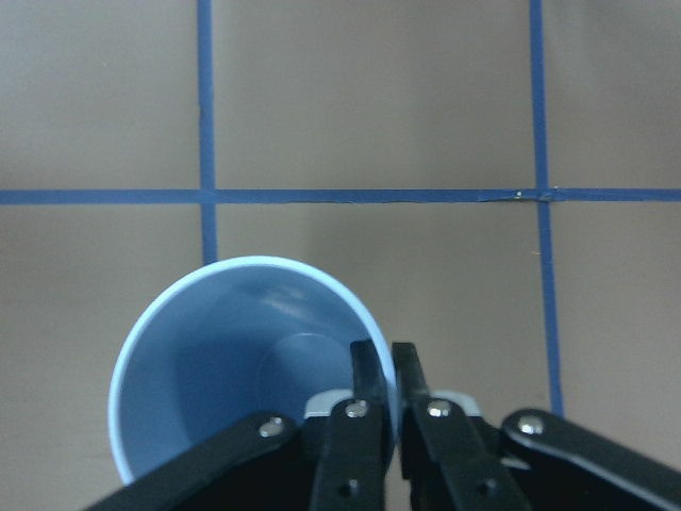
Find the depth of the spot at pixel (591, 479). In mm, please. I'd say 93 mm.
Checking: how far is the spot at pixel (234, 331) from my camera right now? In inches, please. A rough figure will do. Approximately 8 in.
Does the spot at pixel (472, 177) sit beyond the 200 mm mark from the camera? Yes
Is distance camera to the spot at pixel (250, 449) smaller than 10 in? Yes
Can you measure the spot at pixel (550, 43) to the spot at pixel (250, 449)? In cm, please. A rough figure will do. About 38 cm.
